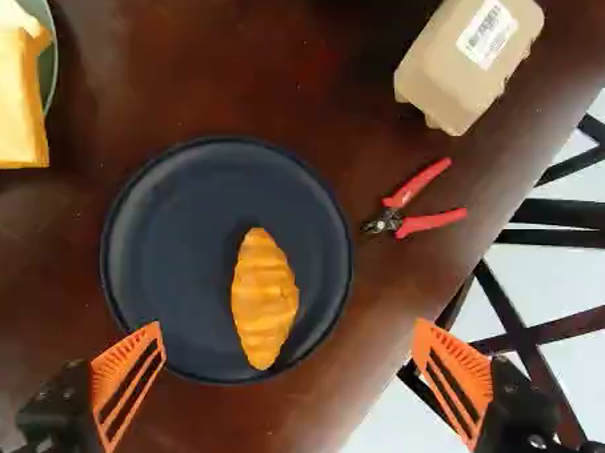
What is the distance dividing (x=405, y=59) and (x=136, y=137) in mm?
283

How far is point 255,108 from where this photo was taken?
14.08 inches

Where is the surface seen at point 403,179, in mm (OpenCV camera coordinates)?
(115, -53, 382)

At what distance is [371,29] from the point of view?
0.38 metres

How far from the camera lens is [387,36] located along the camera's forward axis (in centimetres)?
38.5

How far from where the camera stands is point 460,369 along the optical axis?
131mm

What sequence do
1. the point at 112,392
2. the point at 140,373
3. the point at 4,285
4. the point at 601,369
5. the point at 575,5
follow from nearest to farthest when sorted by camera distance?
the point at 112,392
the point at 140,373
the point at 4,285
the point at 575,5
the point at 601,369

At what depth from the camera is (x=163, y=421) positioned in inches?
12.73

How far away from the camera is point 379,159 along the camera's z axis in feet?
1.24

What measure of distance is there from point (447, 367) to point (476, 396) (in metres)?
0.02

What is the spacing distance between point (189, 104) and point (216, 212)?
0.380ft

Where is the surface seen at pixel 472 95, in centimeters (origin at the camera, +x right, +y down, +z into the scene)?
(16.0, -12.3, 32.3)

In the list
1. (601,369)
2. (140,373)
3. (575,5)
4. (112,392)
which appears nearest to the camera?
(112,392)

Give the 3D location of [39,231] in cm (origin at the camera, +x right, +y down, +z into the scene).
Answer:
(-27.3, 0.4, 31.4)

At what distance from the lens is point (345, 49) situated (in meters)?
0.38

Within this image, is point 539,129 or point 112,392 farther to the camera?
point 539,129

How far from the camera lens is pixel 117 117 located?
33.4cm

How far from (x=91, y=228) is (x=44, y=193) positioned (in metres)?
0.06

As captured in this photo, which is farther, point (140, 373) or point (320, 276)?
point (320, 276)

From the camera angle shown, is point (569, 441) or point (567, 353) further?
point (567, 353)

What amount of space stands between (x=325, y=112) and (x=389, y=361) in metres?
0.30

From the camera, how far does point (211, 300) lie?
338 millimetres

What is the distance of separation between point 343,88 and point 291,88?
58 millimetres
